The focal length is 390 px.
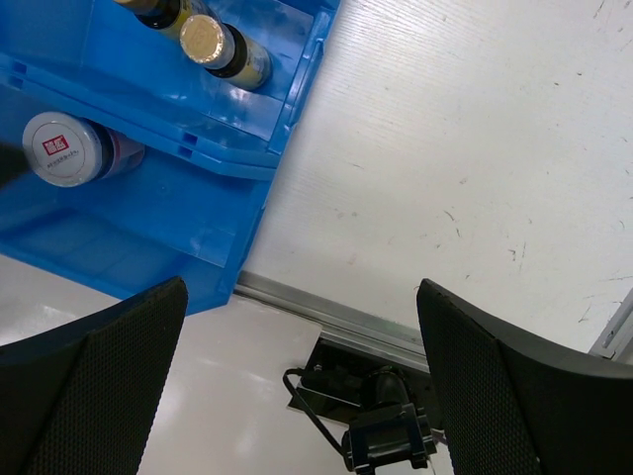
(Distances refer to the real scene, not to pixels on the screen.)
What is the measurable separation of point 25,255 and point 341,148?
30.6 centimetres

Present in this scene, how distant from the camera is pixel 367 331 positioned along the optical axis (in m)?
0.465

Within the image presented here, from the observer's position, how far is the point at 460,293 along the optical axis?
443 millimetres

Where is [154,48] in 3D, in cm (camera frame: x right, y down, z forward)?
(-15.8, -19.0, 37.4)

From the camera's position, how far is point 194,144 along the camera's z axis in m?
0.297

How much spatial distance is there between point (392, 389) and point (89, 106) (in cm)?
39.5

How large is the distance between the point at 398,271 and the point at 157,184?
11.06 inches

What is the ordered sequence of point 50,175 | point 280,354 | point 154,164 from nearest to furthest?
point 50,175 < point 154,164 < point 280,354

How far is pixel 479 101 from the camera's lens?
380 mm

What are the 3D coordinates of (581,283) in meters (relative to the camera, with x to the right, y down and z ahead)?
(0.298, 0.045, 0.433)

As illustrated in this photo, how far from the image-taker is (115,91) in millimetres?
326

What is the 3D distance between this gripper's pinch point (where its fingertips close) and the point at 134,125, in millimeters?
221

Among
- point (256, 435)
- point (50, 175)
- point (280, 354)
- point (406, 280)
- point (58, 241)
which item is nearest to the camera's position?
point (50, 175)

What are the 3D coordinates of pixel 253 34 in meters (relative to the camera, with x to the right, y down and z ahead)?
(-0.060, -0.200, 0.367)

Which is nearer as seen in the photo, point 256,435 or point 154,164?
point 154,164

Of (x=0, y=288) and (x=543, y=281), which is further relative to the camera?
(x=0, y=288)

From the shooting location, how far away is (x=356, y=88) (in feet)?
1.252

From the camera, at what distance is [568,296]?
438mm

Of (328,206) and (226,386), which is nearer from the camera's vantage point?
(328,206)

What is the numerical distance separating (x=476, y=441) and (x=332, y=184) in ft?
1.107

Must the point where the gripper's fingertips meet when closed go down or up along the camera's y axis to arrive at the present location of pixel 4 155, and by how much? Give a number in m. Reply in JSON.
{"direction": "up", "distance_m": 0.061}

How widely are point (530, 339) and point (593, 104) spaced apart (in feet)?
1.305

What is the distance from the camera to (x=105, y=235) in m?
0.408

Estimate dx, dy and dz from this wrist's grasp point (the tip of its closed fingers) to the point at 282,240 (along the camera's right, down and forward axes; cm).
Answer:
(-3.2, -1.9, 28.5)

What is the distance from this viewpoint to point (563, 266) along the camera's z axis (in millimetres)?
428

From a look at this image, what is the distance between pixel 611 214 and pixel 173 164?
46.9 centimetres

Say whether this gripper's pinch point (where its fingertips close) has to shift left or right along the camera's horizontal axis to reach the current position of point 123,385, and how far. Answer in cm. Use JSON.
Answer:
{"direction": "left", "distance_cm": 4.5}
